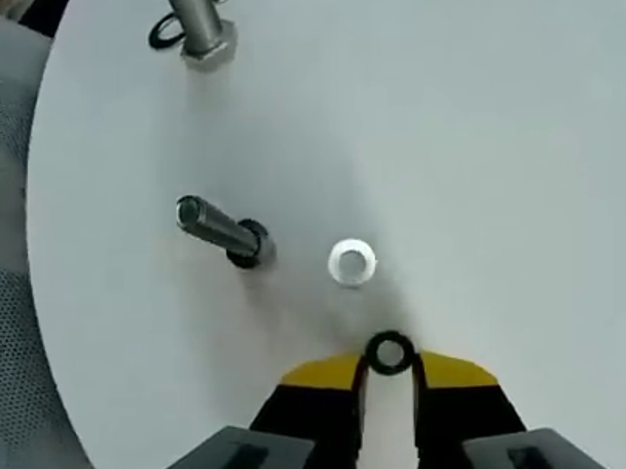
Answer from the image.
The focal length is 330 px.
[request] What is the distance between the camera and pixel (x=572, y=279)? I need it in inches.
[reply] 4.8 in, roughly.
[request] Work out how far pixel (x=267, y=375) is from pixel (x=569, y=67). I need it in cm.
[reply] Approximately 24.7 cm.
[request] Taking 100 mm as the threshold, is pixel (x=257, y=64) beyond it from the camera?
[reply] yes
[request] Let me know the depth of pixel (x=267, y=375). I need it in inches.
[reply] Roughly 5.1 in from the viewpoint.
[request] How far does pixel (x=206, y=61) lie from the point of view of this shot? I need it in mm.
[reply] Close to 156 mm.
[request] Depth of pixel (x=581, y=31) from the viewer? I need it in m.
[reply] Close to 0.146 m.
